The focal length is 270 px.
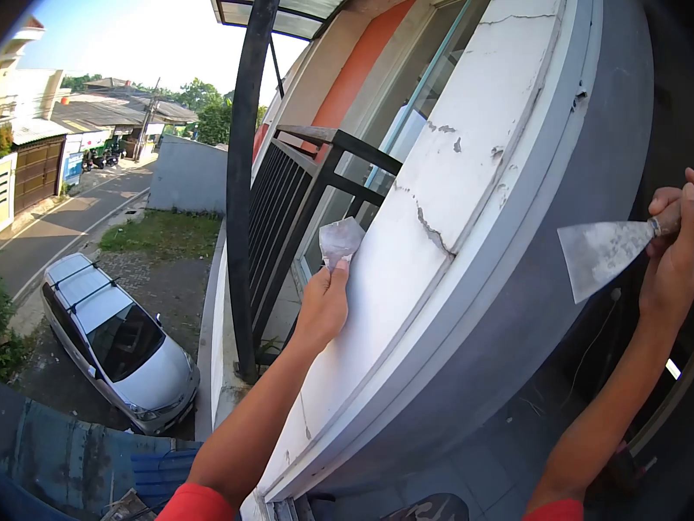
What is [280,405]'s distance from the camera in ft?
0.915

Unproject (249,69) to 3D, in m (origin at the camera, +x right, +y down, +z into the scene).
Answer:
(-0.205, -0.411, 0.435)

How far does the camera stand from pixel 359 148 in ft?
2.124

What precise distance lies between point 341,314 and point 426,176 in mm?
198

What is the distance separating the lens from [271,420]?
10.51 inches

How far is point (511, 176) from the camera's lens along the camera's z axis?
0.684 ft

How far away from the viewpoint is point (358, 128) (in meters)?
1.713

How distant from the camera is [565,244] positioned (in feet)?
0.588

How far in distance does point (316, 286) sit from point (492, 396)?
1.732ft

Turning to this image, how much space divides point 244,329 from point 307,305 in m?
0.526

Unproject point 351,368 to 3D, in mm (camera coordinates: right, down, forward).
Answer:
(5, 141, 332)

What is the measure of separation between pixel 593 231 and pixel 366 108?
1.856 m

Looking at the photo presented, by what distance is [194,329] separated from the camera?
5843mm

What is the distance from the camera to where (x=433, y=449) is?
2.068 feet

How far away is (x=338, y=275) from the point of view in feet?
1.195

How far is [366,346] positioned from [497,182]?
0.786 feet

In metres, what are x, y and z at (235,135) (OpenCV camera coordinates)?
(-0.240, -0.274, 0.500)
